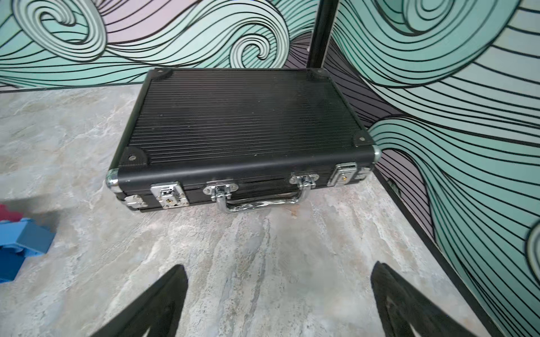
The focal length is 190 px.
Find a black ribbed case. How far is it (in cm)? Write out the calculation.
Location: (248, 127)
Edges: (119, 142), (358, 118)
Size in pixels = √((358 − 119)² + (142 − 118)²) = 240 px
Actual size ≈ 29.9 cm
Distance from the camera = focal length × actual size ÷ size in pixels = 190 × 29.9 ÷ 240 = 23.7 cm
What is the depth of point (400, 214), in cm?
26.5
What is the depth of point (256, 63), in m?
0.474
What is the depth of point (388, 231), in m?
0.246
